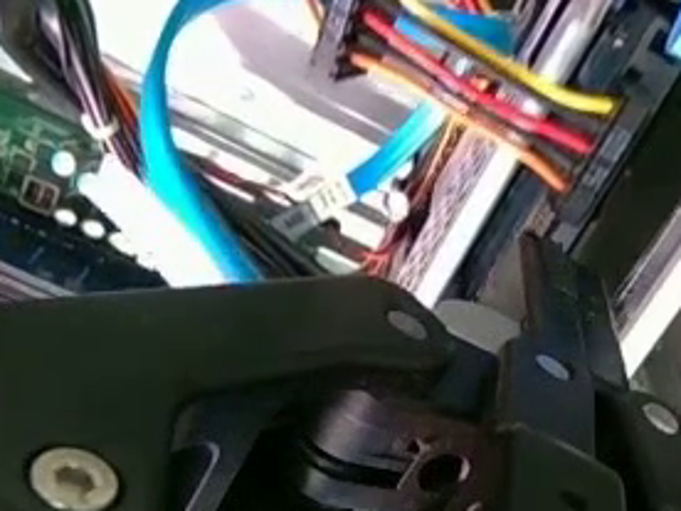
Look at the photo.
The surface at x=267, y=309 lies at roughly 4.1 inches from the camera.
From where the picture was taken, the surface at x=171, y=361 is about 3.5 inches away.
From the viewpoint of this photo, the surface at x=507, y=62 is 6.2 inches away.
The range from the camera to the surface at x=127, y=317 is 3.7 inches.
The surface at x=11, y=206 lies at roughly 13.2 inches from the camera.
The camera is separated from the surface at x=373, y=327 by 4.4 inches.
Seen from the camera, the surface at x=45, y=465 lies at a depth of 2.9 inches.
